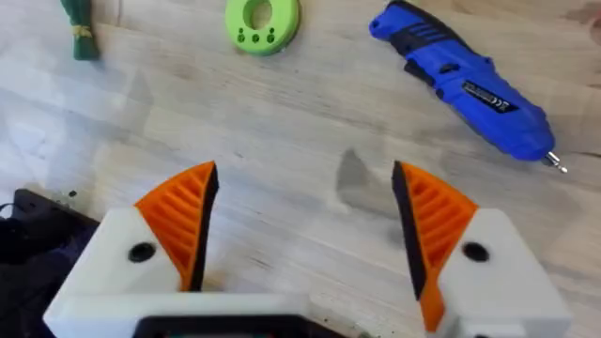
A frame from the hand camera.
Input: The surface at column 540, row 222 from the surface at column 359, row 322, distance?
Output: 223 mm
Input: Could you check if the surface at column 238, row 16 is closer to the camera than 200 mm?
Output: nope
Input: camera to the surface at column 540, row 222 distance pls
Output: 339 mm
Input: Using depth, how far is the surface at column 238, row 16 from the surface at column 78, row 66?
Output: 286 mm
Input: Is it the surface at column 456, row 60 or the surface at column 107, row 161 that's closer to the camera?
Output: the surface at column 456, row 60
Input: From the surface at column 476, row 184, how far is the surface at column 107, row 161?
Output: 497 mm
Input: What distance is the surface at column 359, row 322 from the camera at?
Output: 405 mm
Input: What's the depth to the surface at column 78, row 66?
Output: 516 mm
